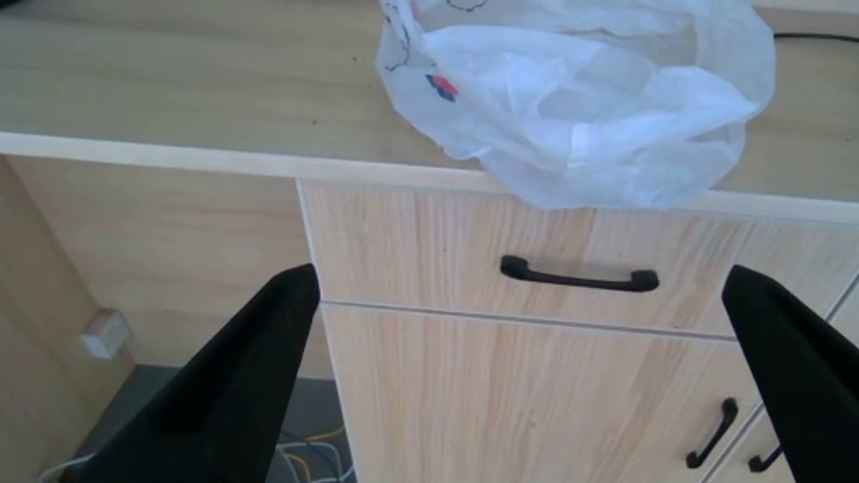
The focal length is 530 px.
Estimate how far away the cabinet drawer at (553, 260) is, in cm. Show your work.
True span ≈ 43.3 cm
Opposite edges: (315, 240), (845, 286)
Apparent span = √((845 - 315)² + (286 - 240)²) = 532 px
Depth = focal length · true span / apparent span = 530 · 43.3 / 532 = 43.1 cm
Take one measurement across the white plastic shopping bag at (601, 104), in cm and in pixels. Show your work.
True span ≈ 23.7 cm
Opposite edges: (394, 104), (765, 104)
Apparent span = 765 - 394 = 371 px
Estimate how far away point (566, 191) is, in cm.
32.9
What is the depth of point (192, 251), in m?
1.028
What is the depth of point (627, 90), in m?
0.303
